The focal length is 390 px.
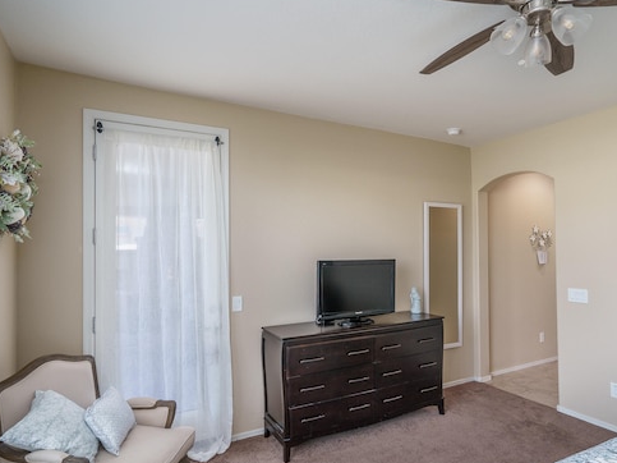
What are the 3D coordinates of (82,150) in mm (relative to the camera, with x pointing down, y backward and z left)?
(-552, -2840, 1538)

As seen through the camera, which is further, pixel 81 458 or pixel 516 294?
pixel 516 294

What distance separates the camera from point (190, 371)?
9.85ft

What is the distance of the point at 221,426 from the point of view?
3055 millimetres

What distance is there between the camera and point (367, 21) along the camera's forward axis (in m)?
2.08

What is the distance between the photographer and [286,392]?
113 inches

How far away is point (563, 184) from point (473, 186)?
3.61 ft

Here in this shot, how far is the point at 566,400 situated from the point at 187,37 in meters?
4.25

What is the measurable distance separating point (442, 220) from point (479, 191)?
637mm

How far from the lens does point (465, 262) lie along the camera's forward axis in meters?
4.43

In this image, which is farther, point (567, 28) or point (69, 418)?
point (69, 418)

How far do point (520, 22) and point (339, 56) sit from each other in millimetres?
1199

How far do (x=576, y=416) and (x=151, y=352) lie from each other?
12.1ft

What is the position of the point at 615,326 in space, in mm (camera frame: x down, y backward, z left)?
(813, -3093, -2620)

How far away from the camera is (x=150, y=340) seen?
9.55ft

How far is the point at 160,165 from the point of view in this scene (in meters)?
3.03

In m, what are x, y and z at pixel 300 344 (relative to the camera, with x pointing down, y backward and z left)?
(0.85, -2.92, 0.05)

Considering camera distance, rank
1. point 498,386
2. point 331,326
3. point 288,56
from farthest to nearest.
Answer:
point 498,386 → point 331,326 → point 288,56

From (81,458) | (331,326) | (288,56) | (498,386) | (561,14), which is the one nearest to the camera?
(561,14)

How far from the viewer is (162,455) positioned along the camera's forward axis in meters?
2.10

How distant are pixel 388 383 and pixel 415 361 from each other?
343mm

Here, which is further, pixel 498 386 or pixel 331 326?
pixel 498 386

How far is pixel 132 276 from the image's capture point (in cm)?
290
